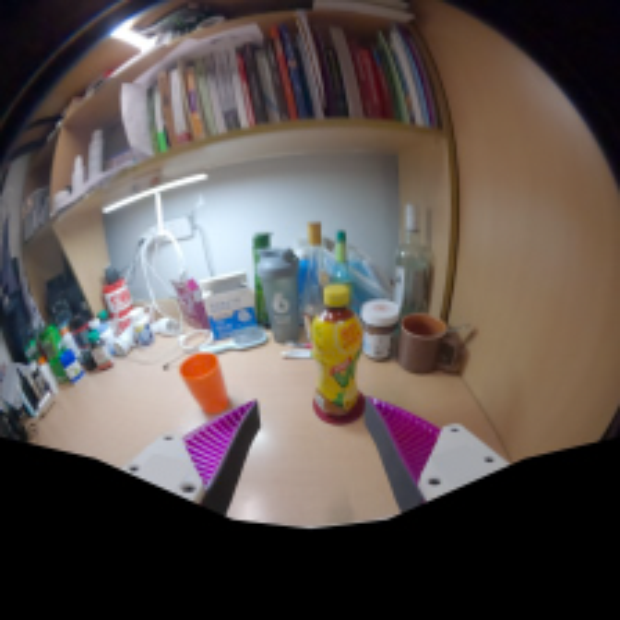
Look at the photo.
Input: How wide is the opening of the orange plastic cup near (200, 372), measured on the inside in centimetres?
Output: 6.7
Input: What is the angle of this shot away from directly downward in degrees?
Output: 63
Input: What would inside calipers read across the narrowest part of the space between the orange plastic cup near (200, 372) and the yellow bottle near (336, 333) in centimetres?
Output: 14.9
